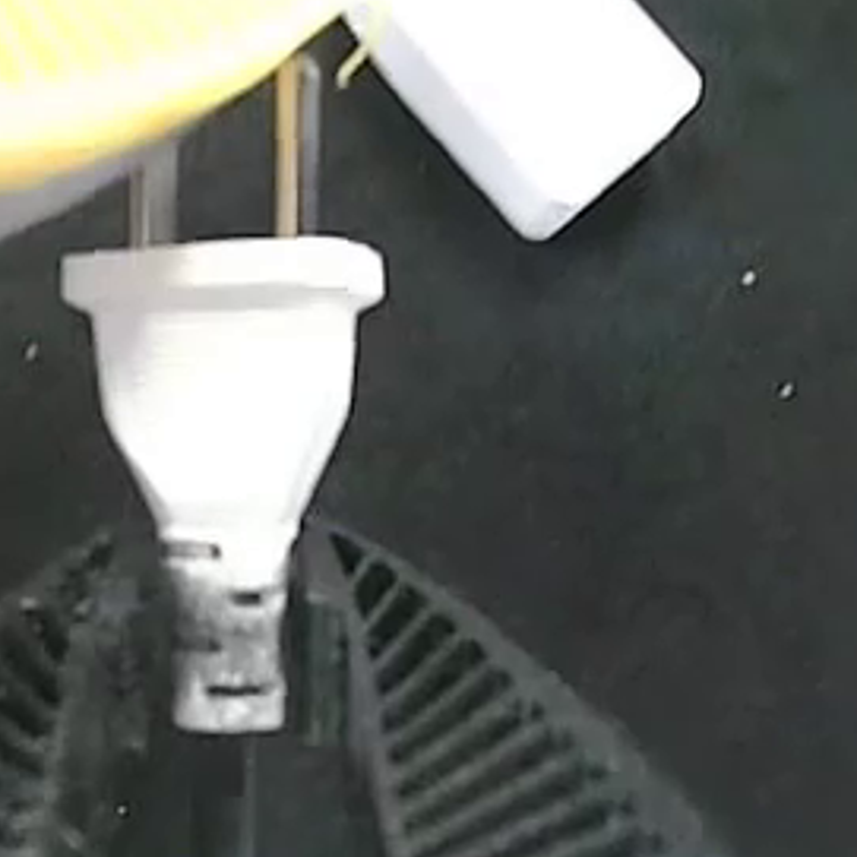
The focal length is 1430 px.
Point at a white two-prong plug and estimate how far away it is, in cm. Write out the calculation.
Pixel: (226, 371)
Edges: (220, 243), (256, 732)
Span in the image = √((256 − 220)² + (732 − 243)²) = 490 px
Physical span ≈ 4.3 cm
Depth = focal length × physical span / span in the image = 1430 × 4.3 / 490 = 12.5 cm
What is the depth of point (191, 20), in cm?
10.6
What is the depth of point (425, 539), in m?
0.212
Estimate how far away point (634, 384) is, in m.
0.221
